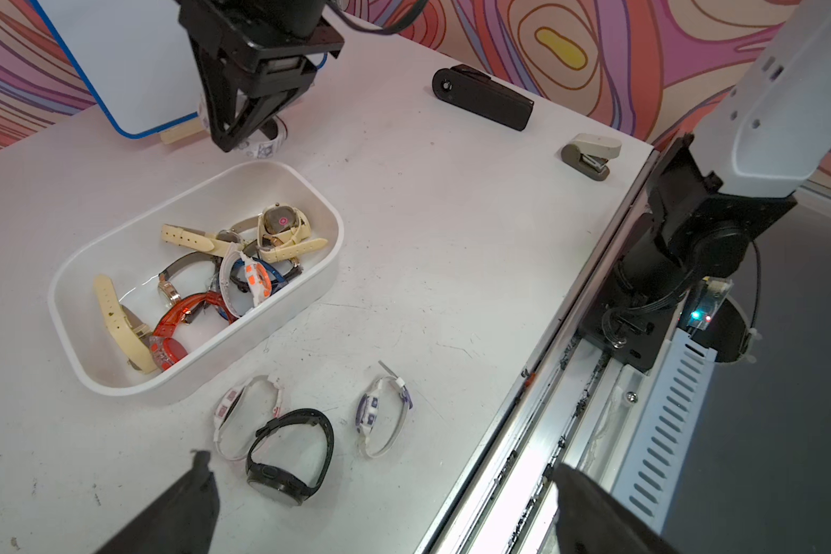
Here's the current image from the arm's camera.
Operator: How far must the arm move sideways so the gripper is aligned with the black-strapped watch at column 270, row 480?
Options: left by 0.076 metres | right by 0.076 metres
Robot: left by 0.076 metres
Operator: How far must the jaws travel forward to reach the level of the black-strapped watch at column 270, row 480?
Options: 0.103 metres | 0.052 metres
Robot: 0.103 metres
